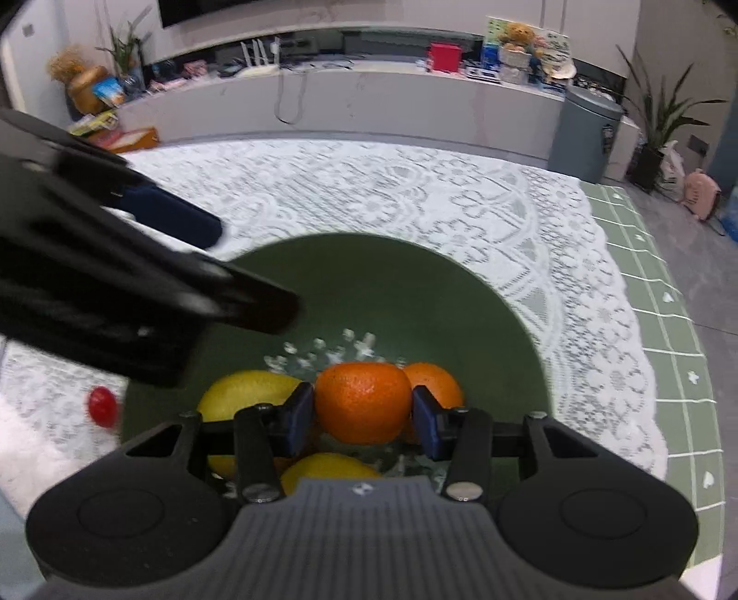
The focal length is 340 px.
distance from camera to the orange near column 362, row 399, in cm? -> approx. 12.9 centimeters
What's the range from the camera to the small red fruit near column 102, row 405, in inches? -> approx. 7.5 inches
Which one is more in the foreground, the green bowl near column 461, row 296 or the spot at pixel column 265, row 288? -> the spot at pixel column 265, row 288
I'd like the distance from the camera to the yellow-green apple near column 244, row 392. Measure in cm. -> approx. 16.2 centimeters
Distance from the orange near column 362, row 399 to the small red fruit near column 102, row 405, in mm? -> approx. 201 millimeters
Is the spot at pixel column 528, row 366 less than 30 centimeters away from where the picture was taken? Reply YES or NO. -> YES
